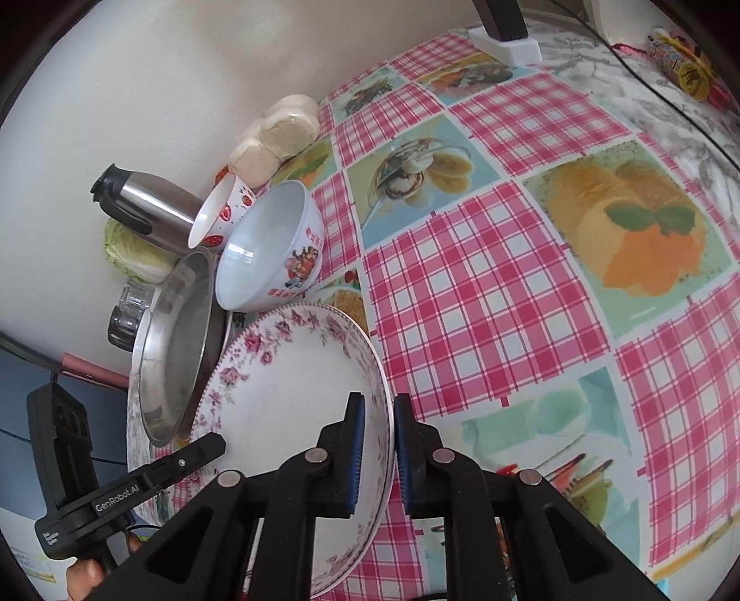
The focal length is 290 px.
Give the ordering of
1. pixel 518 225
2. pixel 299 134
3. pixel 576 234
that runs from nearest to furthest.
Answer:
1. pixel 576 234
2. pixel 518 225
3. pixel 299 134

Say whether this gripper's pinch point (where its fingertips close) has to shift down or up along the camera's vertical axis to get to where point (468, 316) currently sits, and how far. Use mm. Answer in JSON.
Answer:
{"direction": "up", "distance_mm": 41}

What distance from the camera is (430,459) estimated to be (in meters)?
0.08

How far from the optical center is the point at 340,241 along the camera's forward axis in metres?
0.23

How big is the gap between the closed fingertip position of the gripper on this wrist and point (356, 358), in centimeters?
2.8

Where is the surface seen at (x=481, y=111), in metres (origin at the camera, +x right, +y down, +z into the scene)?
(0.093, -0.189, 0.185)

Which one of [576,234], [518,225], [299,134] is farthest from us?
[299,134]

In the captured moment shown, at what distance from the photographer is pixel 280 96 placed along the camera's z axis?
397 mm

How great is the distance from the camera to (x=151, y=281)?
1.671 feet

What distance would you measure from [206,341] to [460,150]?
0.834 ft

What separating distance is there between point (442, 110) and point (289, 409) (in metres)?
0.29

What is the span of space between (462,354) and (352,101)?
40.1cm

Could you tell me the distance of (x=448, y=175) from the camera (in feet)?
0.60

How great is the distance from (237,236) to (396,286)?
0.529 ft

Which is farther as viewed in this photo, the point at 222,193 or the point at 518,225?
the point at 222,193

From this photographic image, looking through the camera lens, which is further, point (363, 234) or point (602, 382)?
point (363, 234)

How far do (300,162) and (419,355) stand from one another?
1.004 ft

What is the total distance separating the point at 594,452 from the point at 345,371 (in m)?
0.14

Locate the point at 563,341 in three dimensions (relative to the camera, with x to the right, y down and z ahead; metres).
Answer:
(0.092, 0.008, 0.117)

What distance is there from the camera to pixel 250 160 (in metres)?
0.32

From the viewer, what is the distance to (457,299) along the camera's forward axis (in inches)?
6.11

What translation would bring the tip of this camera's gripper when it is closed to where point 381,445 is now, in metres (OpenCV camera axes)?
(0.002, 0.016, -0.011)

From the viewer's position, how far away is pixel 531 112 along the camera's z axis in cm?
15.6

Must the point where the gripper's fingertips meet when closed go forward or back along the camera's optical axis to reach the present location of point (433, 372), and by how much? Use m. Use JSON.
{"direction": "forward", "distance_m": 0.021}

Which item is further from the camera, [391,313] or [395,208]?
[395,208]

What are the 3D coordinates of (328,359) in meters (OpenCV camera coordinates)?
(-0.027, 0.019, 0.163)

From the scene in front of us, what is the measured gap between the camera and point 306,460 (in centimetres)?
7.7
